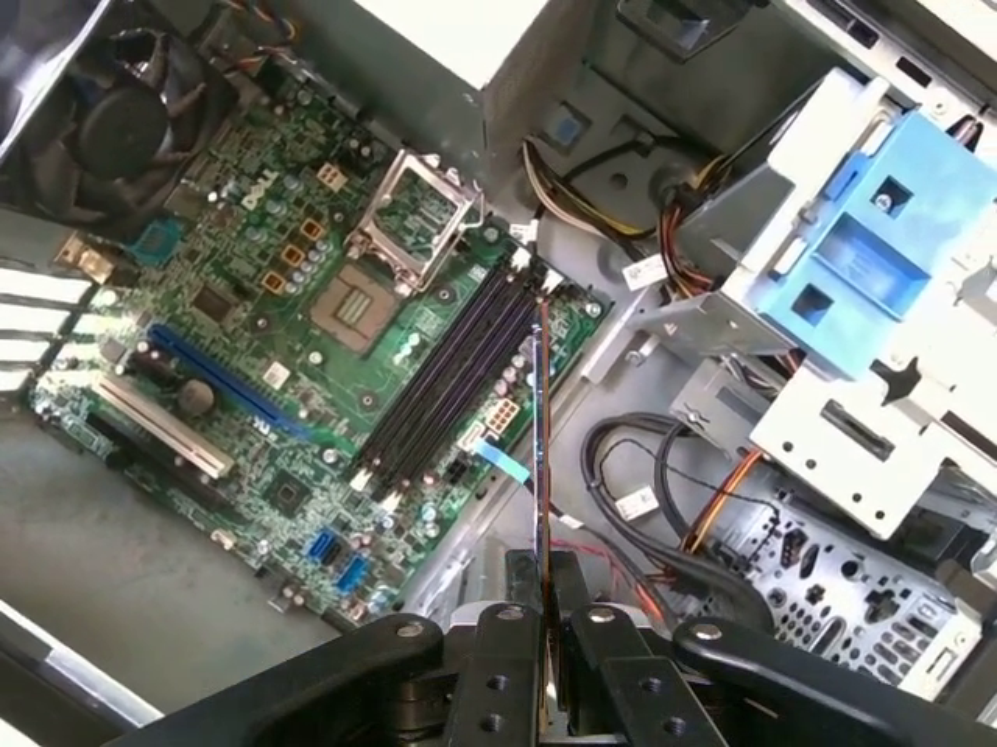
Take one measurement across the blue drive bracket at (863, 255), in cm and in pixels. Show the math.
True span ≈ 8.3 cm
Edge pixels: (797, 343), (952, 138)
Apparent span = √((952 - 797)² + (343 - 138)²) = 257 px
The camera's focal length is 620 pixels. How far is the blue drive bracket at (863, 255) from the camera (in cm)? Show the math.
Distance = focal length × true span / apparent span = 620 × 8.3 / 257 = 20.0 cm
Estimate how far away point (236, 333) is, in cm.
35.4
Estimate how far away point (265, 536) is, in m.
0.36
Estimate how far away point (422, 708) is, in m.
0.10
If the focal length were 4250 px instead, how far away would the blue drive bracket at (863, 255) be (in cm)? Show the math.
Distance = focal length × true span / apparent span = 4250 × 8.3 / 257 = 137.3 cm
